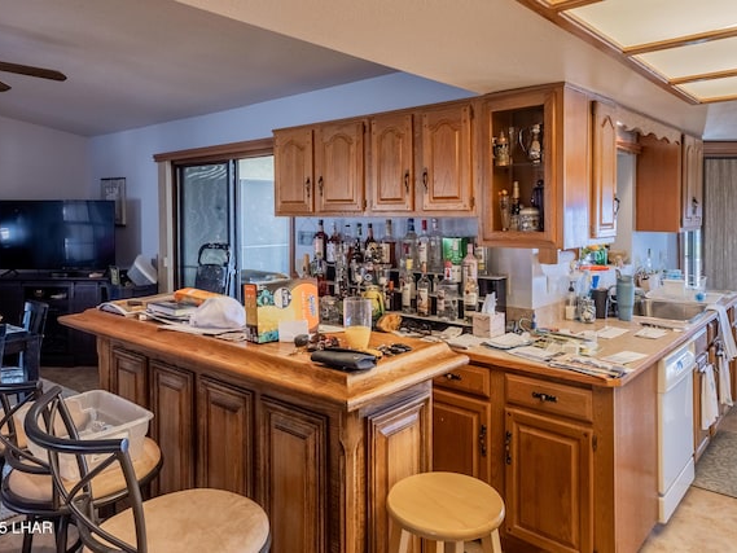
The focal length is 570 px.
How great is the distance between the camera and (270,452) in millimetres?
1868

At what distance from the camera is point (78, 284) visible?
19.0 feet

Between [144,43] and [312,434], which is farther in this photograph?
[144,43]

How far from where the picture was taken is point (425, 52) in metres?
2.18

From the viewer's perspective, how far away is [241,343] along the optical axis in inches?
77.5

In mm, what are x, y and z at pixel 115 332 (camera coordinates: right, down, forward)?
(-1012, 223, 2296)

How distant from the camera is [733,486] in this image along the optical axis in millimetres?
3268

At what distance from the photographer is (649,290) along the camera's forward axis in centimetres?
412

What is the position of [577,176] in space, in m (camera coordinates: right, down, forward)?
(1.03, -0.49, 2.80)

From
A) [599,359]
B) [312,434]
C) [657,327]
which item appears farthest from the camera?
[657,327]

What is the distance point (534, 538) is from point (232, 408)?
1.48 m

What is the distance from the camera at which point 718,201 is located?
5380 millimetres

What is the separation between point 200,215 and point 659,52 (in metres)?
4.13

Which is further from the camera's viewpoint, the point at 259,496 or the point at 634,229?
the point at 634,229

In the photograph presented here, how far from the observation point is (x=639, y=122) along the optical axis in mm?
3390

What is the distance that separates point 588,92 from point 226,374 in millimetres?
2204

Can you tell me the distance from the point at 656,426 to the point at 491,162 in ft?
4.92

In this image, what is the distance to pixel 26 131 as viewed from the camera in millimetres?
6237

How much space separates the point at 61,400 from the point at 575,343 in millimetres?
2225

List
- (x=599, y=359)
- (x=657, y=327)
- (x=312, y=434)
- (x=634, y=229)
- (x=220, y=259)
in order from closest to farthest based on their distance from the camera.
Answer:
(x=312, y=434) → (x=599, y=359) → (x=657, y=327) → (x=634, y=229) → (x=220, y=259)

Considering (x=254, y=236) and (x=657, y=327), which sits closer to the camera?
(x=657, y=327)

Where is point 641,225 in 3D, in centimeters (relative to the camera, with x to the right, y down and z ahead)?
(204, -38, 424)

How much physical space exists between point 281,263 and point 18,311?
323 centimetres
